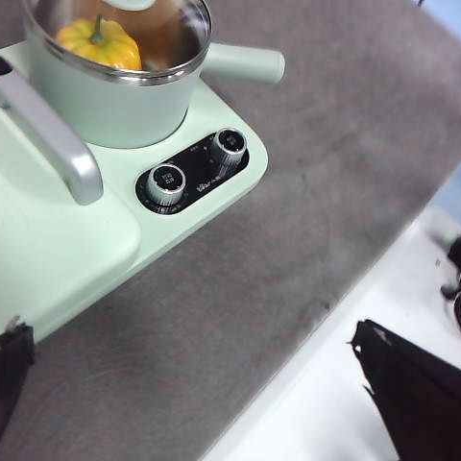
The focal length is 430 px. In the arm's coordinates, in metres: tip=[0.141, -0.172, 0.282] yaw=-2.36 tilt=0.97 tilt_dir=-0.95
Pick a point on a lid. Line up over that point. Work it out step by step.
Lid: pixel (102, 29)
Going straight down, the gripper lands at: (120, 459)
Offset right in the image ~ -0.059 m
Offset up in the image ~ 0.327 m
Image right, in the arm's axes = (cos(yaw), sin(yaw)) = (cos(-2.36), sin(-2.36)) = (-0.710, -0.704)
Image up, in the arm's axes = (-sin(yaw), cos(yaw)) = (0.704, -0.710)
Move = offset right * image right + offset up * image up = -0.059 * (-0.710, -0.704) + 0.327 * (0.704, -0.710) = (0.272, -0.191) m
Target = tip + move = (0.141, -0.172) + (0.272, -0.191) = (0.413, -0.363) m
Length of the move = sqrt(0.272**2 + (-0.191)**2) = 0.332 m
Lined up to begin with (within 0.02 m)? 0.332 >= 0.02, so no
